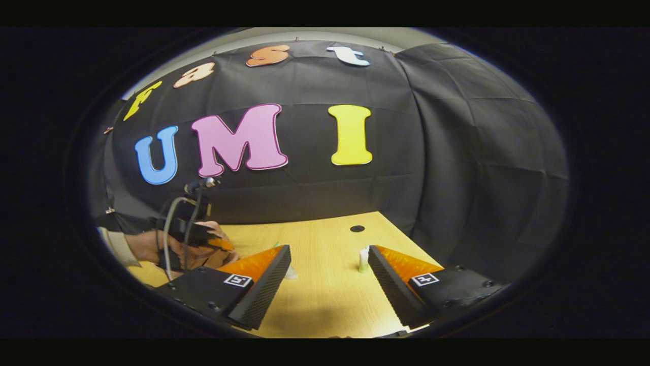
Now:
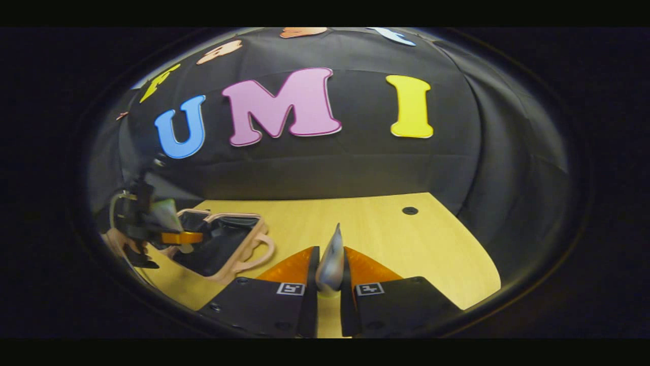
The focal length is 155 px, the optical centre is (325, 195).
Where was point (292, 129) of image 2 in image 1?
[248, 163]
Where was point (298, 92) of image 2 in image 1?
[252, 129]
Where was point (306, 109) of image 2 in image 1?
[258, 145]
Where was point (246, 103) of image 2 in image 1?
[210, 139]
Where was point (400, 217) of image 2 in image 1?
[348, 235]
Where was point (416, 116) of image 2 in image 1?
[355, 144]
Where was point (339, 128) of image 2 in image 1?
[286, 162]
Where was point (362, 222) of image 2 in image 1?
[312, 241]
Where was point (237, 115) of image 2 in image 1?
[204, 149]
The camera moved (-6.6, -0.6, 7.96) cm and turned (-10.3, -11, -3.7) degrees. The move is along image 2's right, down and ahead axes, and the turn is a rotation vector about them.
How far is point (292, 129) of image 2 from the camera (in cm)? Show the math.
In image 1: (248, 163)
Lens distortion: too large to triangulate
Depth by eye ≈ 40.8 cm
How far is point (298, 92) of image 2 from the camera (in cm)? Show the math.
In image 1: (252, 129)
Lens distortion: too large to triangulate
Depth by eye ≈ 32.6 cm
